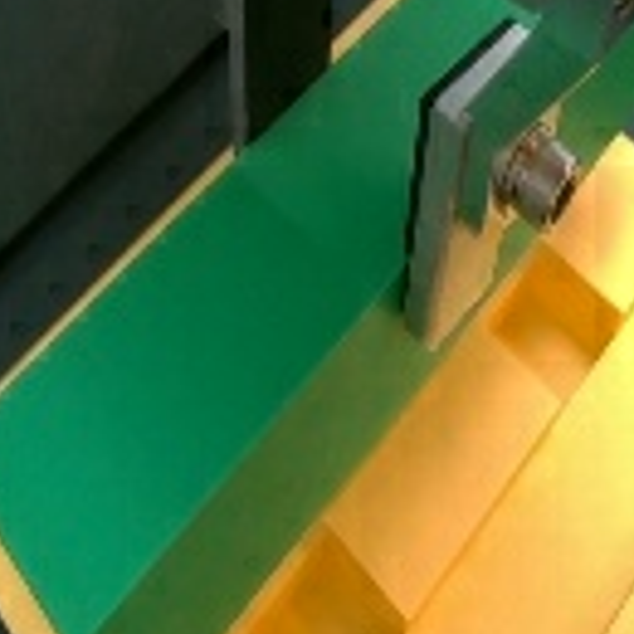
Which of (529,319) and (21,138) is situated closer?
(529,319)

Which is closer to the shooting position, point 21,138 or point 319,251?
point 319,251

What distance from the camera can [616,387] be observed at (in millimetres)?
240

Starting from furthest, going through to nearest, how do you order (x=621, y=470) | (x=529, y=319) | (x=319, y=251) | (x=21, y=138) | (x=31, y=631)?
(x=21, y=138)
(x=529, y=319)
(x=621, y=470)
(x=31, y=631)
(x=319, y=251)

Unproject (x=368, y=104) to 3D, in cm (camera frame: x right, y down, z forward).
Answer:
(1.0, -3.1, 15.3)

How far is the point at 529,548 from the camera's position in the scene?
222 millimetres

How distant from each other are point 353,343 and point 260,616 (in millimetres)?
110

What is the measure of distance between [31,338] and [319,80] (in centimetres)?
20.0

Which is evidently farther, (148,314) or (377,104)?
(377,104)

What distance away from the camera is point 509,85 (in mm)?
111

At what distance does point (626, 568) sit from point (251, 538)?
13.5cm

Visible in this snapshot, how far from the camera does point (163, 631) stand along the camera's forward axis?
4.77 inches

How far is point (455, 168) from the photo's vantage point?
0.111 m

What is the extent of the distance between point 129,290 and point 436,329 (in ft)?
0.176

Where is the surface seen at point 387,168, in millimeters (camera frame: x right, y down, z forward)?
(13, -21, 145)

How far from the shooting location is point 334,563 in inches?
9.29

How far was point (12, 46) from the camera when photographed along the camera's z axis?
0.319 metres

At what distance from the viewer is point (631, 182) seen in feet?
0.859

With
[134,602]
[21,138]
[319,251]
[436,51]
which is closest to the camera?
[134,602]

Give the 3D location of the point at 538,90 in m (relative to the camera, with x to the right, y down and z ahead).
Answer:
(0.032, -0.024, 0.110)

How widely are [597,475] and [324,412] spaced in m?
0.129

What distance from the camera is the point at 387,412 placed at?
156 mm
